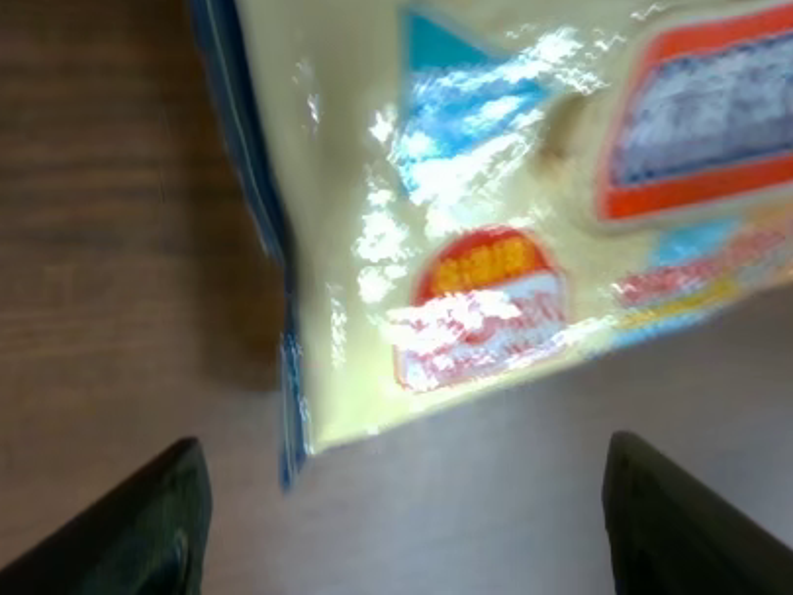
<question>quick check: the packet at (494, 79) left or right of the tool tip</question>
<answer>right</answer>
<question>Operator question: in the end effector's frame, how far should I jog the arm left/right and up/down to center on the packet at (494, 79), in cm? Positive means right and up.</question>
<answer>(1.5, 4.9)</answer>
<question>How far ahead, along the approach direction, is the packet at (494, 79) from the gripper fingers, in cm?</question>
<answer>4.2</answer>
